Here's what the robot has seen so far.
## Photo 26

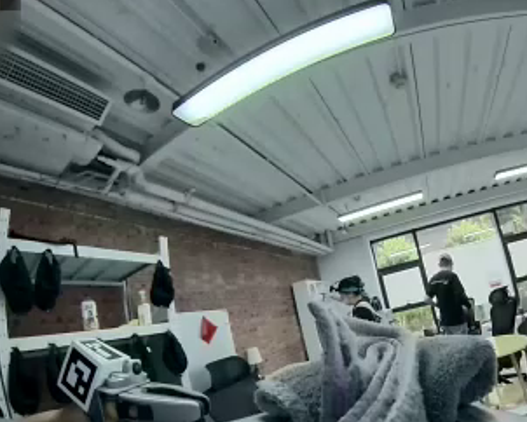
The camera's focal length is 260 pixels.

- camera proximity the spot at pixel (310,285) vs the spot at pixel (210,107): The spot at pixel (210,107).
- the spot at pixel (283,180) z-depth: 11 feet.
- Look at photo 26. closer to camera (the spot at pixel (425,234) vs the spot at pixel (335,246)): The spot at pixel (425,234).
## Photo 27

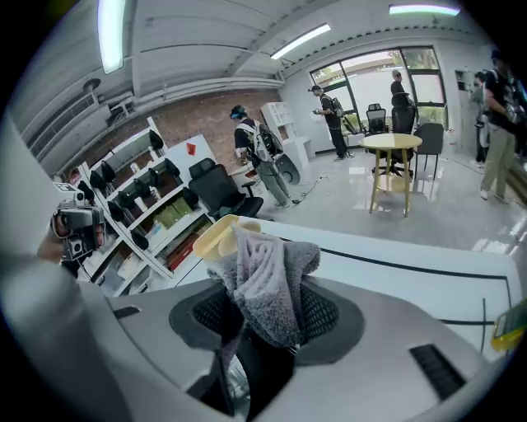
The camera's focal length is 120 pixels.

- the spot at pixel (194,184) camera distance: 5 feet.
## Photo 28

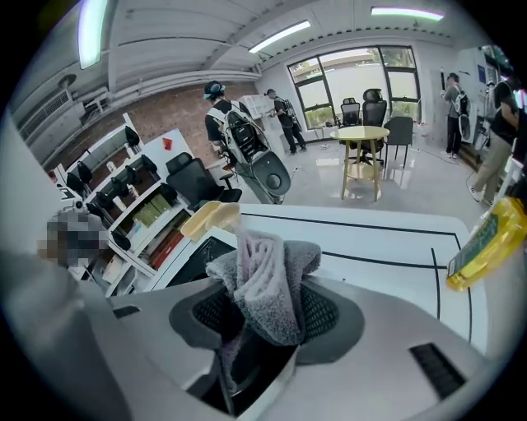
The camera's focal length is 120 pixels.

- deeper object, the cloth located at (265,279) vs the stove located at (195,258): The stove.
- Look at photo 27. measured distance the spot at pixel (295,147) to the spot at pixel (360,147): 7 feet.
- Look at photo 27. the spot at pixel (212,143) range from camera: 7 feet.
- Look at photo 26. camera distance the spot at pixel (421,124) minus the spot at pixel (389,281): -6 feet.
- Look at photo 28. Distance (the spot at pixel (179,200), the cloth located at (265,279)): 6 feet.
